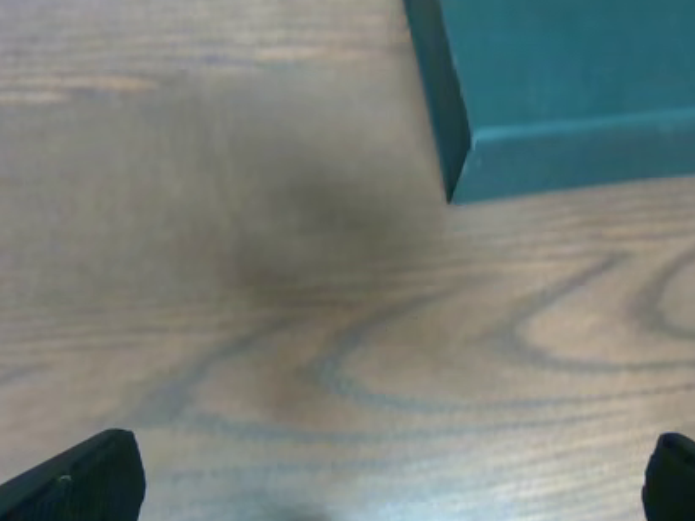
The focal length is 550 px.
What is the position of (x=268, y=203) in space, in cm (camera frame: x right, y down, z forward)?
(-5.1, -3.7, 36.1)

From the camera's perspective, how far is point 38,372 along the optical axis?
0.327m

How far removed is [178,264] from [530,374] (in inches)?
8.86

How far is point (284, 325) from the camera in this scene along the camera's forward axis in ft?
1.097

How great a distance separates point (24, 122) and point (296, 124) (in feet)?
0.593

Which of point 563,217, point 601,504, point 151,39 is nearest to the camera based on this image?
point 601,504

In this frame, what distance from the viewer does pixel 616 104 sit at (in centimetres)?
28.9

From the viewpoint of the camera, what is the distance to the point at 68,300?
34.1 cm

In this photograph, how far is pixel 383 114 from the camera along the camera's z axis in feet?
1.257

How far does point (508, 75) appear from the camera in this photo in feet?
0.966

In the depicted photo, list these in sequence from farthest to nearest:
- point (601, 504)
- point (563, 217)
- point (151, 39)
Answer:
point (151, 39) → point (563, 217) → point (601, 504)

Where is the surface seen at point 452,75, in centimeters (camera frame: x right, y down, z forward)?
(5.9, -10.3, 30.4)

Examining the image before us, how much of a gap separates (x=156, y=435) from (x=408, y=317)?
15.9 cm

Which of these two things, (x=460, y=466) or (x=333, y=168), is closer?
(x=460, y=466)

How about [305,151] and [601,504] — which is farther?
[305,151]

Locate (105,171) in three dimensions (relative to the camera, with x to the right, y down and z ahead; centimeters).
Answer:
(-15.6, -5.8, 36.9)

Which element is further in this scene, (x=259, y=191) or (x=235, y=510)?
(x=259, y=191)

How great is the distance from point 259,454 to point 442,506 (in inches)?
4.16

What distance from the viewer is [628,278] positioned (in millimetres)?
342

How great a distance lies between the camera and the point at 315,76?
1.291 feet

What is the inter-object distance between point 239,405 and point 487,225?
19.0 cm

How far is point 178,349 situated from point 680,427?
302mm

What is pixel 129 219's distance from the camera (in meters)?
0.358
